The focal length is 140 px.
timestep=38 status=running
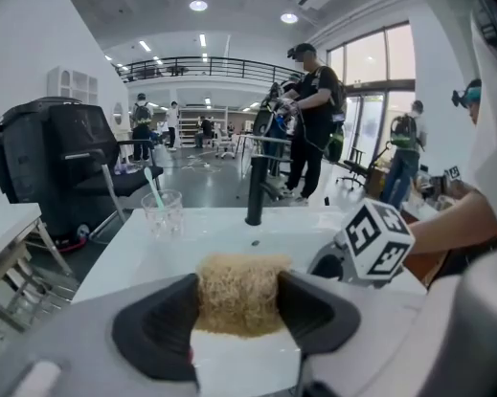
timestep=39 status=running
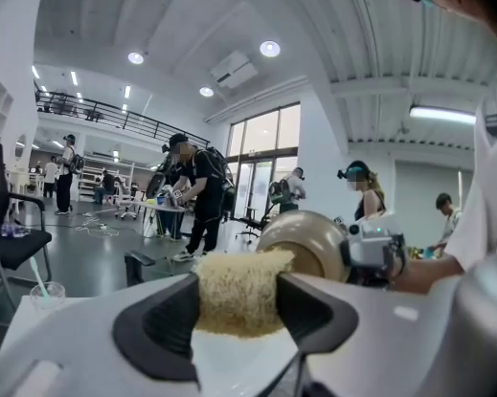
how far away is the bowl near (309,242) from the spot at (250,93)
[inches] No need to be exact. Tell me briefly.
~251in

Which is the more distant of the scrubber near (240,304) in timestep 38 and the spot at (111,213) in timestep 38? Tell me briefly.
The spot at (111,213) in timestep 38, by depth.

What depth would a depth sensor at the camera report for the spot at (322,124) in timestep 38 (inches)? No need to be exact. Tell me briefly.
It's about 47in away.

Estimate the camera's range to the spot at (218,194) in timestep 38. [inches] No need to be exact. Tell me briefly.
It's about 70in away.

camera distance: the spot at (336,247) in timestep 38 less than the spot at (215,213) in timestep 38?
yes

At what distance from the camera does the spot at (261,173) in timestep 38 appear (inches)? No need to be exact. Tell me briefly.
About 13in from the camera.

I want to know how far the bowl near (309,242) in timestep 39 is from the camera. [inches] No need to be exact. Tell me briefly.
That's 5in.

